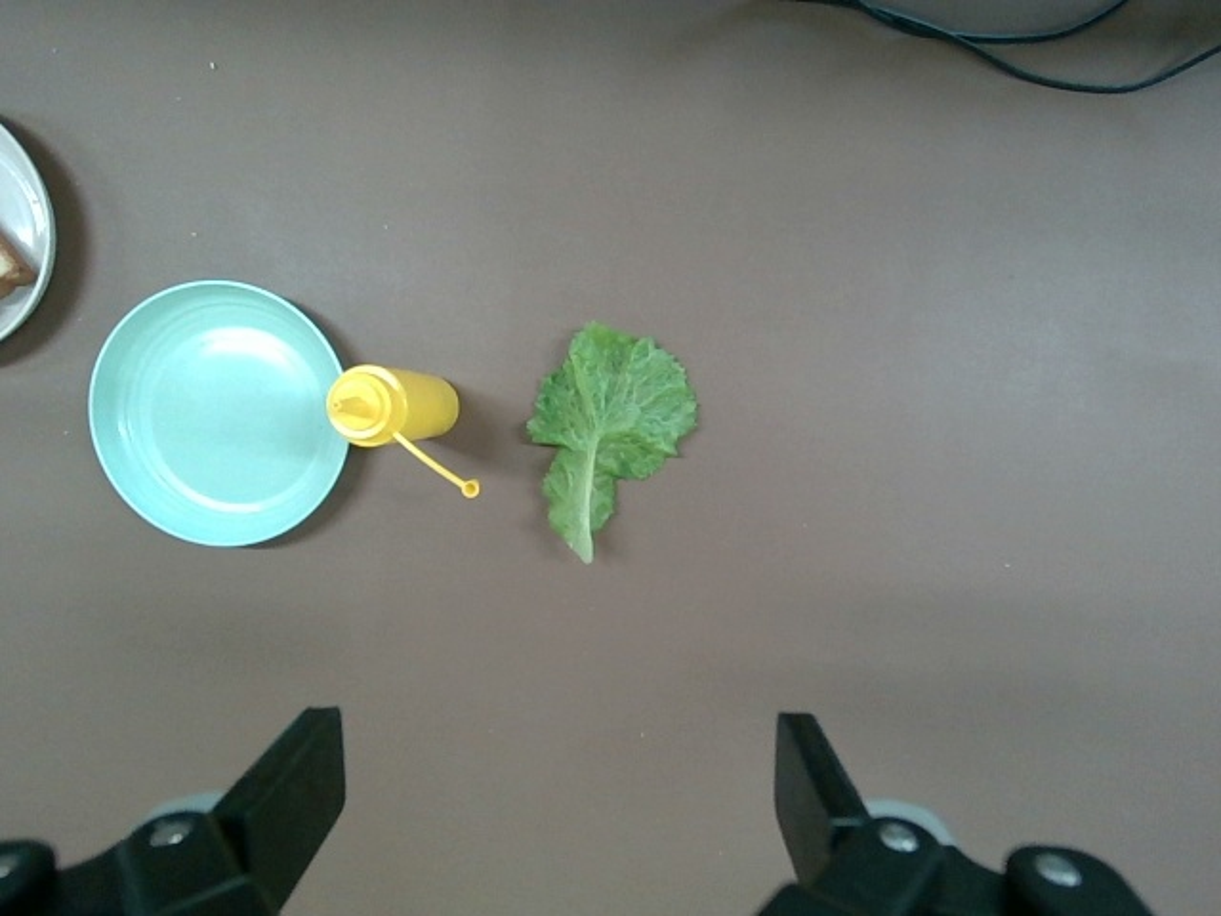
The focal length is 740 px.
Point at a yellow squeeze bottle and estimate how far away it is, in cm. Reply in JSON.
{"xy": [378, 405], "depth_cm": 41.9}
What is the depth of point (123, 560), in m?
0.58
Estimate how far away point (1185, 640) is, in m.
0.58
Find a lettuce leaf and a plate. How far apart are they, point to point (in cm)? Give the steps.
Lettuce leaf: at (617, 409), depth ≈ 55.0 cm
Plate: at (218, 443), depth ≈ 56.9 cm
Difference across the image ≈ 31.0 cm
Depth difference = 56.9 - 55.0 = 1.9 cm
Straight-line distance = √(difference across the image² + depth difference²) = √(31.0² + 1.9²) = 31.1 cm
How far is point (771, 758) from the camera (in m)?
0.59
